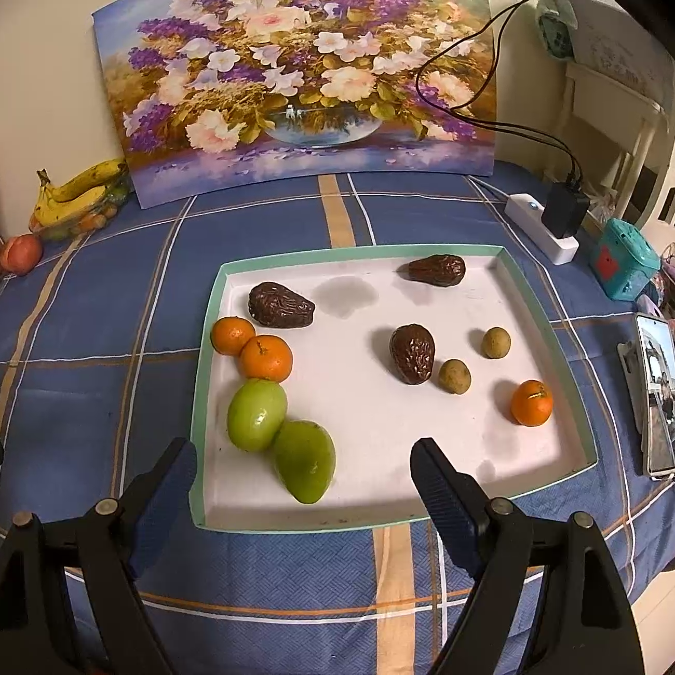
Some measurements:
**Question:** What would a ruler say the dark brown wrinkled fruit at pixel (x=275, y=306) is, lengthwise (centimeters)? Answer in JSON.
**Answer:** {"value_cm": 5.4}

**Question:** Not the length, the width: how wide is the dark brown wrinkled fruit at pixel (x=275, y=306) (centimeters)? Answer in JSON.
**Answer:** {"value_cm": 3.5}

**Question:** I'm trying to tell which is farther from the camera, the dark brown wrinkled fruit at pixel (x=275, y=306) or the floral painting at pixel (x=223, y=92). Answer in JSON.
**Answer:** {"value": "floral painting"}

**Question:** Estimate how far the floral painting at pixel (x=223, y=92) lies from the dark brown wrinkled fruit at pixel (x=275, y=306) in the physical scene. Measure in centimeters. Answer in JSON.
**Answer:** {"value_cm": 34.2}

